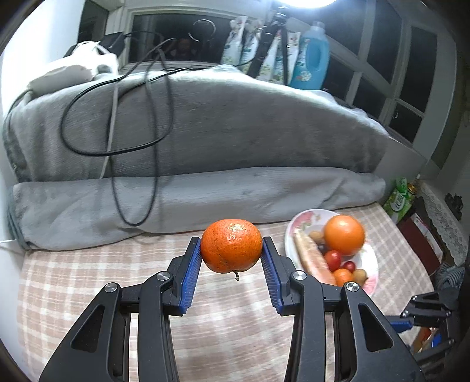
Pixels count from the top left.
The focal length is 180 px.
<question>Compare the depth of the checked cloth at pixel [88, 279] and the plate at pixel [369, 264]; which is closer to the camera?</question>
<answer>The checked cloth.</answer>
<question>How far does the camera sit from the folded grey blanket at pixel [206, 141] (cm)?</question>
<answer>Roughly 23 centimetres.</answer>
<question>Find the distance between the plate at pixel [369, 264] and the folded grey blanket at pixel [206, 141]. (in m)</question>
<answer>Roughly 0.32 metres.</answer>
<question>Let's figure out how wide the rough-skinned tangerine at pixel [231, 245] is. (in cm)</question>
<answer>Roughly 4 centimetres.</answer>
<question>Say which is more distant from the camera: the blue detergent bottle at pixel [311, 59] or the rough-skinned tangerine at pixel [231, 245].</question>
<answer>The blue detergent bottle.</answer>
